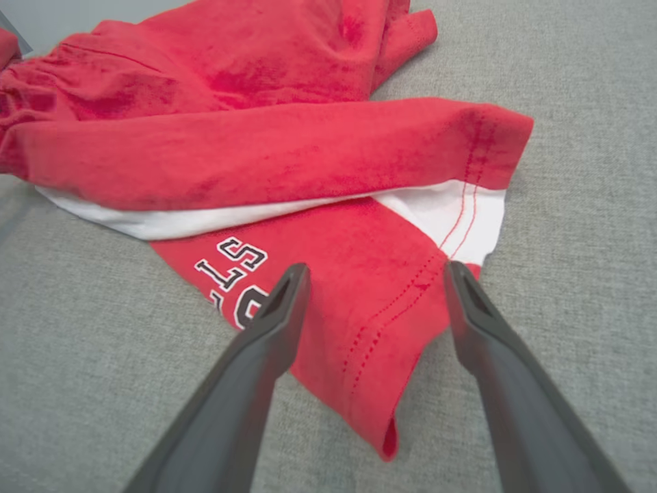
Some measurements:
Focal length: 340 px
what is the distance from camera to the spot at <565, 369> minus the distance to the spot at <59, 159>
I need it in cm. -7.9 centimeters
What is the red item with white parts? A piece of clothing
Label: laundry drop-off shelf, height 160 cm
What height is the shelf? The shelf height is 160 cm.
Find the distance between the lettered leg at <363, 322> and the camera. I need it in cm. 10.5 centimeters
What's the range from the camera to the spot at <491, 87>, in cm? 17.6 centimeters
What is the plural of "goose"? The plural of "goose" is "geese".
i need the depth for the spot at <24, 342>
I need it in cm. 17.4 centimeters
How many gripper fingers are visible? There are two gripper fingers visible.
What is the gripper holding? It isn't clearly holding anything; its jaws are open around part of the red cloth.
